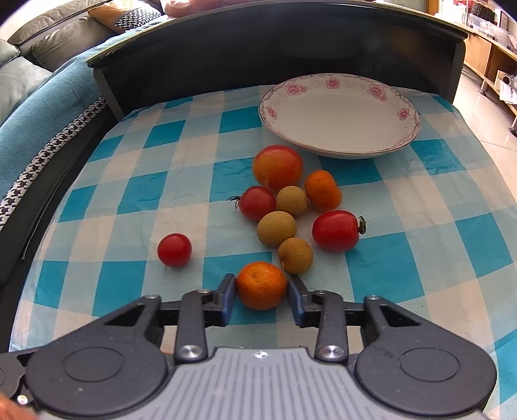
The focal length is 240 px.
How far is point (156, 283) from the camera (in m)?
0.181
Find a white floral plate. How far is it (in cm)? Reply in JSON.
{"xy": [338, 115], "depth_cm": 25.7}
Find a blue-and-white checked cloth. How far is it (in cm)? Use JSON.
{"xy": [437, 250], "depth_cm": 15.4}
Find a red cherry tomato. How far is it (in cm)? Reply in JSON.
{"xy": [174, 248], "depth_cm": 17.4}
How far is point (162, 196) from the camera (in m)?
0.235
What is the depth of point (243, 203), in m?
0.193
